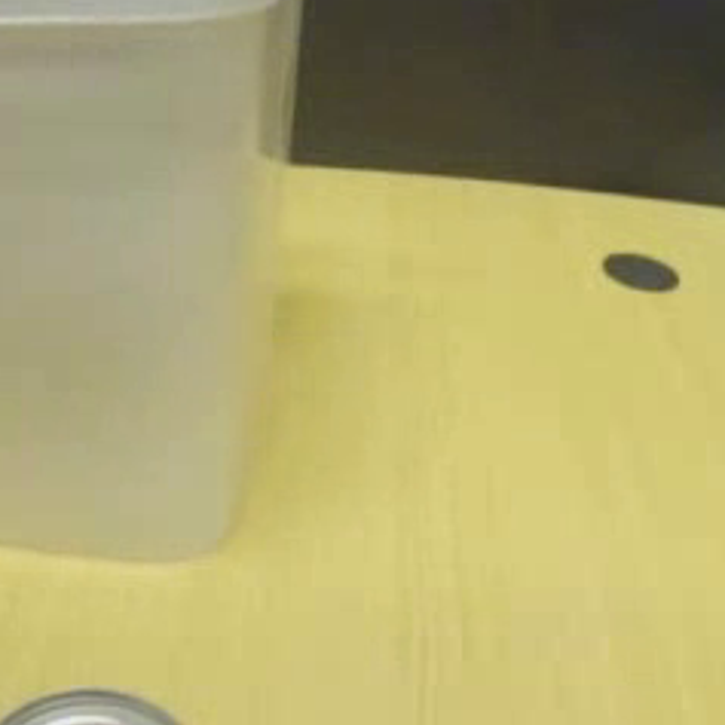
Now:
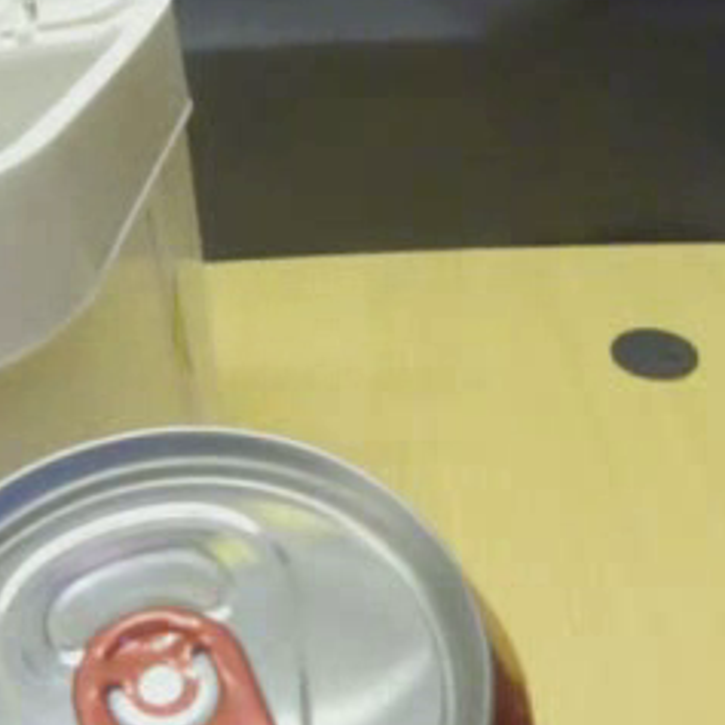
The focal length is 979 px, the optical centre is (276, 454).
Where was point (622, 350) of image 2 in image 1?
[614, 266]
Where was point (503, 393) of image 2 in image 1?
[508, 283]
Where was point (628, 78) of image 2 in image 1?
[642, 42]
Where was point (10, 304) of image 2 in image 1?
out of view
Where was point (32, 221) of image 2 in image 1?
out of view
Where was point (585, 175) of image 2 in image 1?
[593, 126]
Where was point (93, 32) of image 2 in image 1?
out of view
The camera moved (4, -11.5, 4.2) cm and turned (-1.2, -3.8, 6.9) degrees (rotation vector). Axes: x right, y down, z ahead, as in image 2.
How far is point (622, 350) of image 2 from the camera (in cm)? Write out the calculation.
In image 1: (614, 266)
Lens distortion: too large to triangulate
Depth by eye ≈ 57.2 cm
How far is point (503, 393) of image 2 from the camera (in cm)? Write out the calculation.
In image 1: (508, 283)
Lens distortion: too large to triangulate
Depth by eye ≈ 55.3 cm
